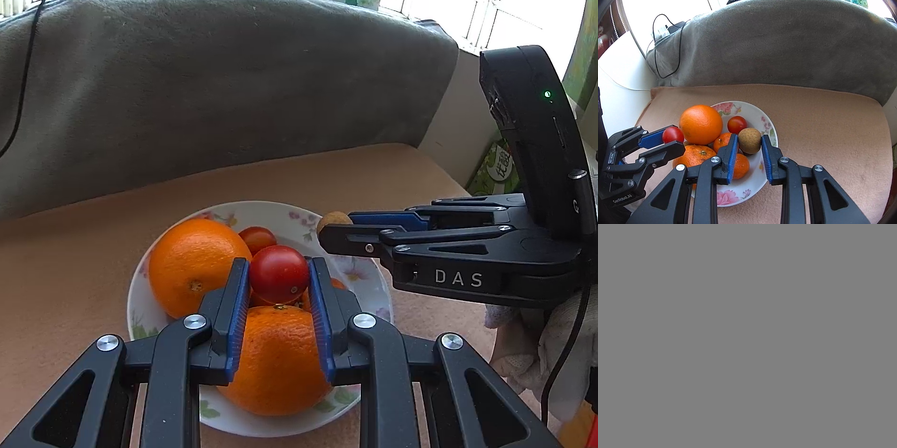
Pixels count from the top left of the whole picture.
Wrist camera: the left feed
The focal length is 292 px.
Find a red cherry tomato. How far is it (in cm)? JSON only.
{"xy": [278, 273], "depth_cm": 10.6}
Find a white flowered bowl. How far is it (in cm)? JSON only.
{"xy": [356, 280], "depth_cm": 20.7}
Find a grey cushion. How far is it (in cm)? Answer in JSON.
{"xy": [191, 76], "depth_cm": 20.7}
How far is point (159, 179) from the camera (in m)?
0.256
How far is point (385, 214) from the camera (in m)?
0.183
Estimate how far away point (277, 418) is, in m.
0.124
